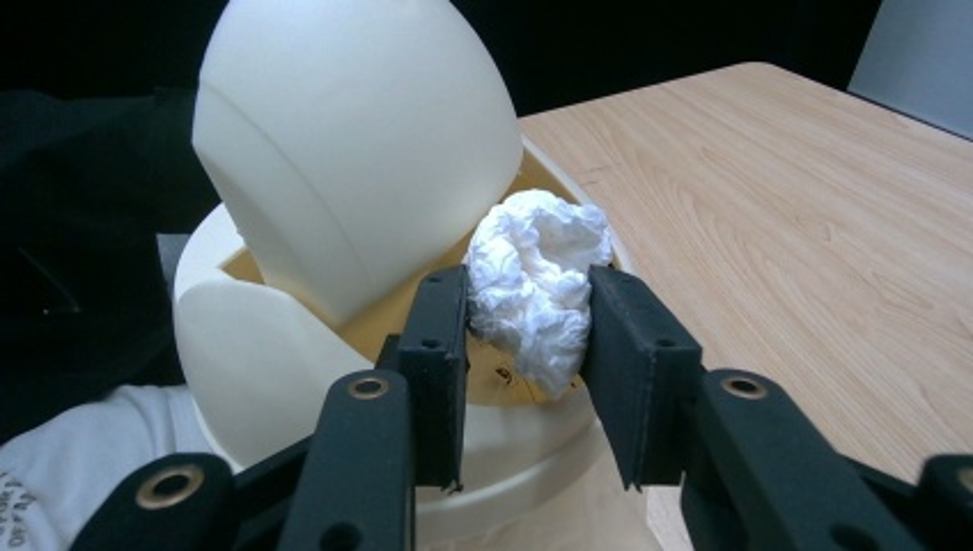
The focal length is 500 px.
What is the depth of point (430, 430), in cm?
7.4
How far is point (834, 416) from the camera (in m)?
0.25
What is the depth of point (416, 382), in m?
0.07
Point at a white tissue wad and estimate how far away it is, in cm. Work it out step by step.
Location: (542, 237)
Opposite edges: (468, 272), (588, 304)
Span in pixels = sqrt((588 - 468)**2 + (304 - 272)**2) = 124 px
Actual span ~ 2.3 cm
Distance = focal length * actual span / span in pixels = 500 * 2.3 / 124 = 9.3 cm
